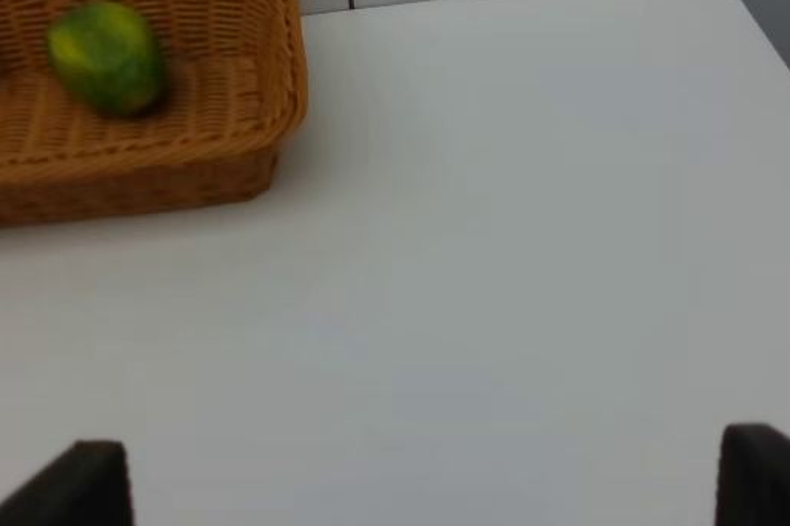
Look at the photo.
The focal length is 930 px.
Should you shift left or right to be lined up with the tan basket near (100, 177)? Left.
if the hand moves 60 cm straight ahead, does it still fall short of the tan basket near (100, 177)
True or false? False.
